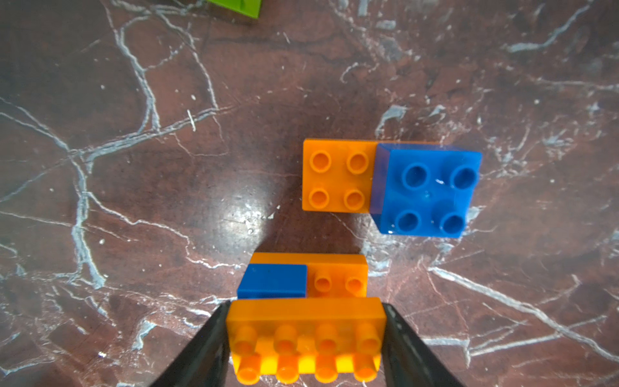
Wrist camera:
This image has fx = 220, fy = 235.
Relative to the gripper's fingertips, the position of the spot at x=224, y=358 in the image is lower.
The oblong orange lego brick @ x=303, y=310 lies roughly 1.1 cm from the fingertips.
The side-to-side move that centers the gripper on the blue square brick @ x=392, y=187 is 3.2 cm right.
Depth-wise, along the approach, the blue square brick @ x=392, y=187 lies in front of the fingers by 1.0 cm.
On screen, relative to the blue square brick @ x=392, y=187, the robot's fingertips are lower.
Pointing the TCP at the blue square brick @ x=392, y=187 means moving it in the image up.
